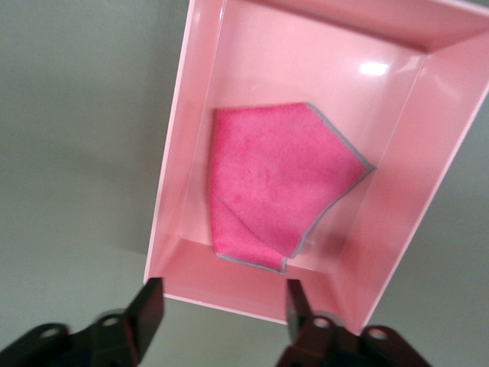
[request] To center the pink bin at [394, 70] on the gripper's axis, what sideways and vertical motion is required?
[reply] 17.3 centimetres right, 16.4 centimetres up
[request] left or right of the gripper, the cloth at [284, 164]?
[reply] Right
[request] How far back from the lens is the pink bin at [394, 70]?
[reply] 31.8 centimetres
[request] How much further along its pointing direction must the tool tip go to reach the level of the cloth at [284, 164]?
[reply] 19.8 centimetres
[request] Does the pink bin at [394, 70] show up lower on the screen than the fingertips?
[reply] No
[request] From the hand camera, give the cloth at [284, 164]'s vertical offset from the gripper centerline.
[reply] 6.1 centimetres up
